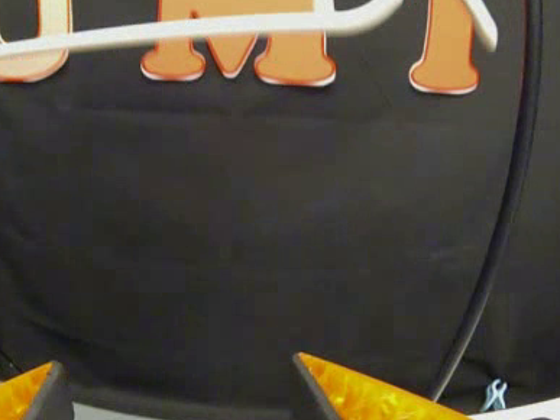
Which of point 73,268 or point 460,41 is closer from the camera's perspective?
point 460,41

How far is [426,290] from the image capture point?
117.4cm

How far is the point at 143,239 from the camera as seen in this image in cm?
102.3

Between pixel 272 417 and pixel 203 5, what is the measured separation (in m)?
1.341

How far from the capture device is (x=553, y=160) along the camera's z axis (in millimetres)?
1049

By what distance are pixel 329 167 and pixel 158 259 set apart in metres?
0.460

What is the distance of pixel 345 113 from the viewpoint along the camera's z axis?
3.068ft

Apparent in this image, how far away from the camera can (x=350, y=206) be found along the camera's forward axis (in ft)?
3.389

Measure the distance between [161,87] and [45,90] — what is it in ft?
0.826

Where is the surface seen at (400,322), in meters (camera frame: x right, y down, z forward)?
(0.344, 0.353, 1.218)

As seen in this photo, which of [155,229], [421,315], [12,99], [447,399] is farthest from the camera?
[447,399]

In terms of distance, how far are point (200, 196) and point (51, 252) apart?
0.418 meters

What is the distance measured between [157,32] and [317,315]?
1073 mm

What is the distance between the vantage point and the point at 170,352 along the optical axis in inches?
47.42

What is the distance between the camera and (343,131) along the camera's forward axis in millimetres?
952

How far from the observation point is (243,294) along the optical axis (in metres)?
1.119

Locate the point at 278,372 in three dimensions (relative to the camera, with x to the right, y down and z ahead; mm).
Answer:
(19, 538, 1274)

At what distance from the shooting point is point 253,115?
91.1 cm

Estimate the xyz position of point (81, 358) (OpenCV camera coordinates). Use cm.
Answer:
(-55.0, 51.6, 120.3)

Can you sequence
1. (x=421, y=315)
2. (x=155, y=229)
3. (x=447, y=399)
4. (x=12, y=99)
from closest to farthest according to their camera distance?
(x=12, y=99) < (x=155, y=229) < (x=421, y=315) < (x=447, y=399)

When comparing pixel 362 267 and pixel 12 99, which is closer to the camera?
pixel 12 99

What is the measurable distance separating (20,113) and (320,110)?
2.117 ft

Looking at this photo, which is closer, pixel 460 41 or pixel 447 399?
pixel 460 41
